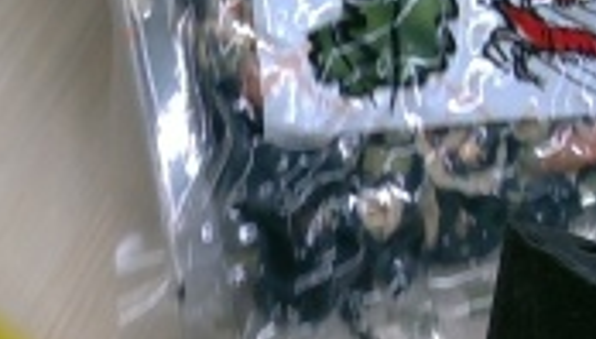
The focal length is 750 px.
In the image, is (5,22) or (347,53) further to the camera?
(5,22)

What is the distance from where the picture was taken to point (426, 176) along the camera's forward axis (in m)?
0.167

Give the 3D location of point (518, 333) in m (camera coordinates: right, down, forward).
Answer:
(0.027, 0.021, 0.099)

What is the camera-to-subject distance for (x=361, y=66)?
163 millimetres

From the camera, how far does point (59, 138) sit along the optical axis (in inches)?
6.85

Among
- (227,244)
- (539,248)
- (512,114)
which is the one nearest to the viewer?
(539,248)

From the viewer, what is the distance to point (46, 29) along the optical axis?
19.1 centimetres

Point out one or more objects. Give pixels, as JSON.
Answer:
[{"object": "clear seaweed bag", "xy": [453, 29]}]

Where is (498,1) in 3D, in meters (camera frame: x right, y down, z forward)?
(0.043, -0.037, 0.177)

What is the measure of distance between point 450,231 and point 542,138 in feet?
0.098

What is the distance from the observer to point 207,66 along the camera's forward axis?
6.12 inches

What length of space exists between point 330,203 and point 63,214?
0.060 metres

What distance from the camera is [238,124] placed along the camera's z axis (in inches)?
6.09

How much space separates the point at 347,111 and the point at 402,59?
0.017 meters

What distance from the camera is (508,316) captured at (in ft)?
0.331

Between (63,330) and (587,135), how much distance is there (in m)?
0.125

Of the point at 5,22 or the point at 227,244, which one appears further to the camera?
the point at 5,22

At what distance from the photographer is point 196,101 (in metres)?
0.155
